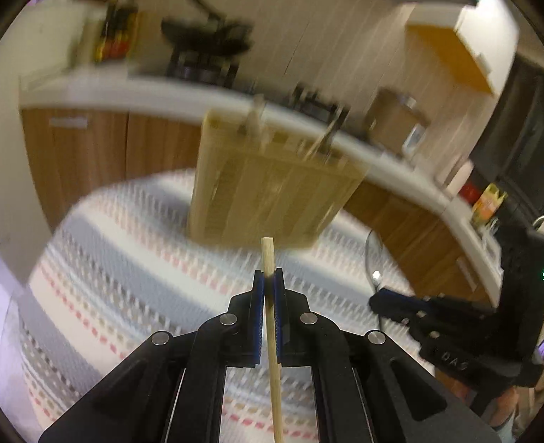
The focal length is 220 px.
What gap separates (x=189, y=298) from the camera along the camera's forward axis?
212 millimetres

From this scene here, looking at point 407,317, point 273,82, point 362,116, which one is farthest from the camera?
point 362,116

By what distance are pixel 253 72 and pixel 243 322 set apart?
39.25 inches

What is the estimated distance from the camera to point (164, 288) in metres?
0.207

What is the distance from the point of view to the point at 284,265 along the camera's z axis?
0.290 m

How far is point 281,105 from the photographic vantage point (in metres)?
0.499

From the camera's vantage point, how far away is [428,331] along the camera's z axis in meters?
0.106

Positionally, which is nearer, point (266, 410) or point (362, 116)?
point (266, 410)

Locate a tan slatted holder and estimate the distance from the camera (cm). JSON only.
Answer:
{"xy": [270, 197], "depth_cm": 22.7}

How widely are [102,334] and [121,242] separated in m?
0.116

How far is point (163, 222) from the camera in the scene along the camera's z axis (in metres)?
0.264

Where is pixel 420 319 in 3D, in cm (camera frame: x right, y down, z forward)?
(11.5, 7.5, 12.7)

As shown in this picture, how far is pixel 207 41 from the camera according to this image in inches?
15.85

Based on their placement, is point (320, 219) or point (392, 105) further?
point (392, 105)

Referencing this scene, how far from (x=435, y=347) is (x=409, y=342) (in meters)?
0.238

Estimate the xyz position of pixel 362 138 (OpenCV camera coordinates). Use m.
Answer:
(0.298, -0.273, 0.639)

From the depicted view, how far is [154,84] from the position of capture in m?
0.331

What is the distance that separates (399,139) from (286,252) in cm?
73.9
